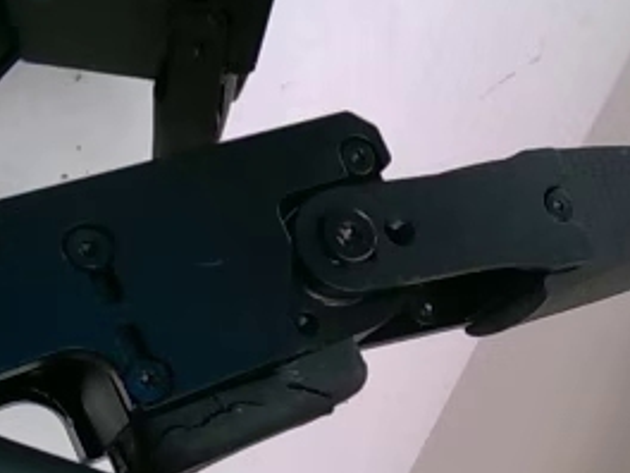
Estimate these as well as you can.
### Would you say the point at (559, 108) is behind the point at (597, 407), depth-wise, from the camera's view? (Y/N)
N.

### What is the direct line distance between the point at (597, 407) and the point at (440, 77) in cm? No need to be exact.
Around 50 centimeters.

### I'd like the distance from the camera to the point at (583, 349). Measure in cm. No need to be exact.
Around 93 centimeters.

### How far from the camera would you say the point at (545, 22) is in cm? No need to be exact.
Around 65 centimeters.

